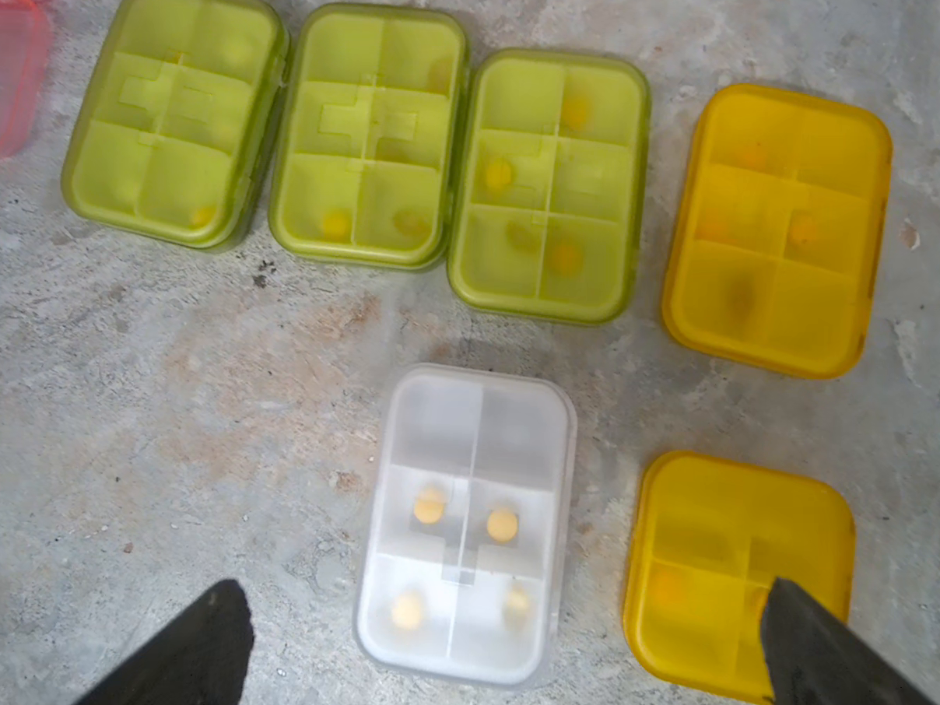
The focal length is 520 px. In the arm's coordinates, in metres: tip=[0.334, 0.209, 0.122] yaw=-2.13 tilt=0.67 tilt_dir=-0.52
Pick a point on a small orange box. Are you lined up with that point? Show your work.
Small orange box: pixel (738, 562)
Where the gripper would land, going straight down: (507, 517)
Error right in the image ≈ 0.079 m
Error up in the image ≈ -0.013 m
Image right, in the arm's axes = (cos(yaw), sin(yaw)) = (cos(-2.13), sin(-2.13)) = (-0.531, -0.848)
Image up, in the arm's axes = (-sin(yaw), cos(yaw)) = (0.848, -0.531)
Move = error right · image right + error up · image up = 0.079 · (-0.531, -0.848) + (-0.013) · (0.848, -0.531) = (-0.053, -0.060) m
New position = tip + move = (0.334, 0.209) + (-0.053, -0.060) = (0.281, 0.149) m
Length of the move = √((-0.053)² + (-0.060)²) = 0.080 m
Lined up (within 0.02 m)? 0.080 ≥ 0.02, so no
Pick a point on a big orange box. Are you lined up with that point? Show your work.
Big orange box: pixel (779, 230)
Where the gripper would land, going straight down: (507, 517)
Error right in the image ≈ 0.100 m
Error up in the image ≈ 0.095 m
Image right, in the arm's axes = (cos(yaw), sin(yaw)) = (cos(-2.13), sin(-2.13)) = (-0.531, -0.848)
Image up, in the arm's axes = (-sin(yaw), cos(yaw)) = (0.848, -0.531)
Move = error right · image right + error up · image up = 0.100 · (-0.531, -0.848) + 0.095 · (0.848, -0.531) = (0.027, -0.135) m
New position = tip + move = (0.334, 0.209) + (0.027, -0.135) = (0.361, 0.074) m
Length of the move = √(0.027² + (-0.135)²) = 0.138 m
Lined up (within 0.02 m)? 0.138 ≥ 0.02, so no
